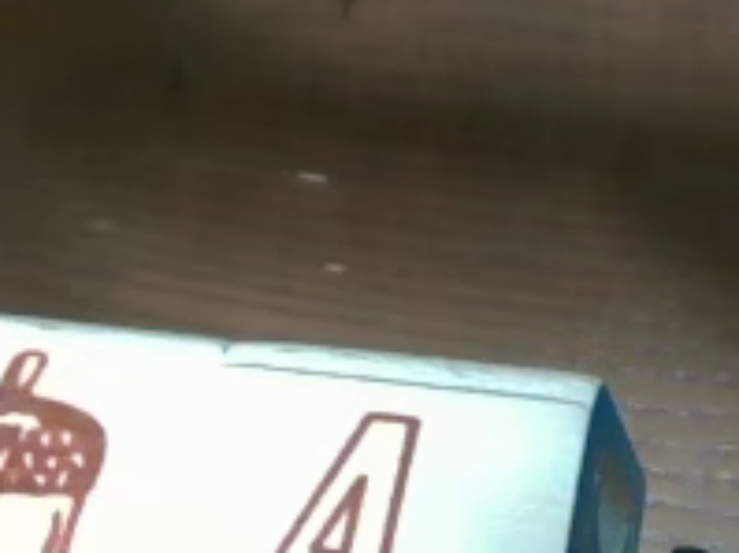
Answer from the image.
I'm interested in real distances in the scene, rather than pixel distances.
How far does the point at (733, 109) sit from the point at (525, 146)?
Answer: 3.7 cm
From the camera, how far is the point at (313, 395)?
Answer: 9.6 cm
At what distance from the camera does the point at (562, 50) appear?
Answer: 21.0 cm
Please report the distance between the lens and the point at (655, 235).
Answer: 19.7 cm
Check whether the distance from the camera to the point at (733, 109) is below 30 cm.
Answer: yes
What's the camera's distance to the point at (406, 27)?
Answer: 22.5 cm
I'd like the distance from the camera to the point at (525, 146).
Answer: 21.0 cm
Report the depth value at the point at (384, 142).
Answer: 22.2 cm
